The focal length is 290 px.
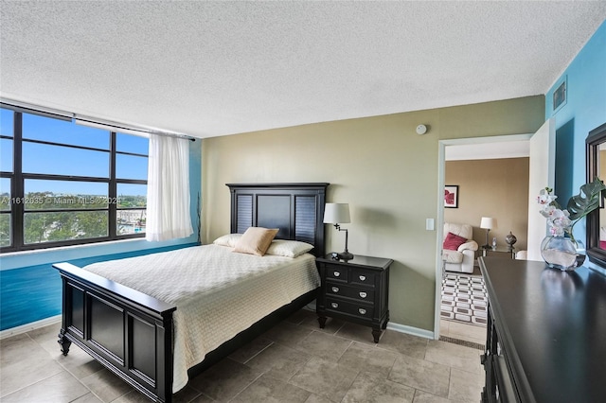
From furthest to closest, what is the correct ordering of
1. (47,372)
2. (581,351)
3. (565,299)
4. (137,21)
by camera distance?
(47,372) → (137,21) → (565,299) → (581,351)

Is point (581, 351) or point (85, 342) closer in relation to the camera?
point (581, 351)

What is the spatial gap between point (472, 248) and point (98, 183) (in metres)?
6.18

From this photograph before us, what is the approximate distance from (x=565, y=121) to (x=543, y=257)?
110 cm

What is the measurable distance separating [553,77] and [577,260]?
61.1 inches

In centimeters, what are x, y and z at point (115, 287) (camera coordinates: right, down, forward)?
(-138, 63, 214)

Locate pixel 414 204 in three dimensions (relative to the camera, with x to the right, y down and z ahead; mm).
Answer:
(1193, 36, 3133)

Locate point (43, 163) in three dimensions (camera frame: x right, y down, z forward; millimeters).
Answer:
(-2920, -431, 3283)

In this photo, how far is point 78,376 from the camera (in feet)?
7.52

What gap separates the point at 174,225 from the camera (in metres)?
4.33

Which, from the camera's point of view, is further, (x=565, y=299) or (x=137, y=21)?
(x=137, y=21)

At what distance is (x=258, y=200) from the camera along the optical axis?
4.15 meters

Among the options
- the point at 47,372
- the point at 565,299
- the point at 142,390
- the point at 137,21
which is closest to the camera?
the point at 565,299

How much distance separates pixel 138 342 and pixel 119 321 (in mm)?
259

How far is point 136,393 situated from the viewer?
214cm

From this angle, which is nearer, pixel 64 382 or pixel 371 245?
pixel 64 382

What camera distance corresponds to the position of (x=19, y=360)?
8.23 feet

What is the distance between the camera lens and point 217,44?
1.84 m

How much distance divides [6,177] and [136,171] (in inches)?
53.0

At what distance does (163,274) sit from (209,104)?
5.66ft

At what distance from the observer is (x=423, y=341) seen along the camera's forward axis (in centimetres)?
298

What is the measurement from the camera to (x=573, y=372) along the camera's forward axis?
625 millimetres

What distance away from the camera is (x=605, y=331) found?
0.82m
